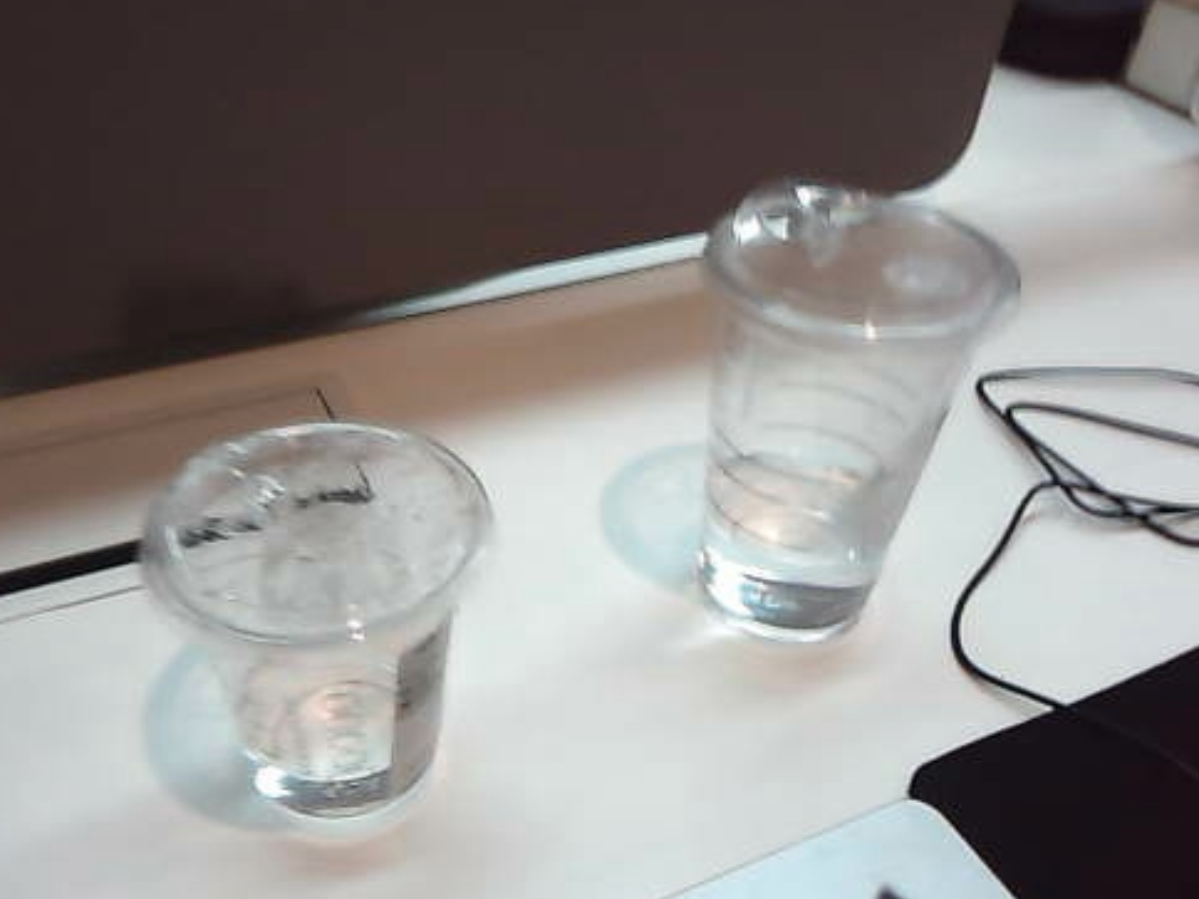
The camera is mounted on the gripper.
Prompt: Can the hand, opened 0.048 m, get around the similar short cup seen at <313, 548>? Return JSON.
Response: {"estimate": false}

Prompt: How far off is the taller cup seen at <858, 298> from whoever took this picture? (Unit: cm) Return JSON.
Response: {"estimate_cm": 33.5}

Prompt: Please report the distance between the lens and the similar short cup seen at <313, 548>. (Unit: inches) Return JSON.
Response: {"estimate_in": 11.8}

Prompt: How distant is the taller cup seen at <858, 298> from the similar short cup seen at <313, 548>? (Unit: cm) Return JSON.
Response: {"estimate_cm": 17.6}

